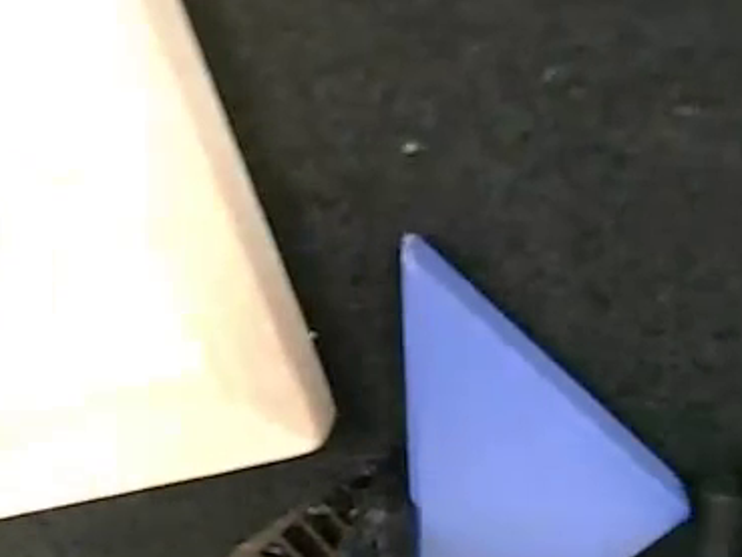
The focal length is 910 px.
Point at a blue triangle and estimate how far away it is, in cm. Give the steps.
Location: (535, 493)
Endpoints: (408, 468), (657, 459)
Apparent size = sqrt((657 - 408)**2 + (468 - 459)**2) = 249 px
Actual size ~ 3.5 cm
Distance = focal length * actual size / apparent size = 910 * 3.5 / 249 = 12.8 cm
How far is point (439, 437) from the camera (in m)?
0.123
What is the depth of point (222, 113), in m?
0.109
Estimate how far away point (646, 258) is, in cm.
11.4
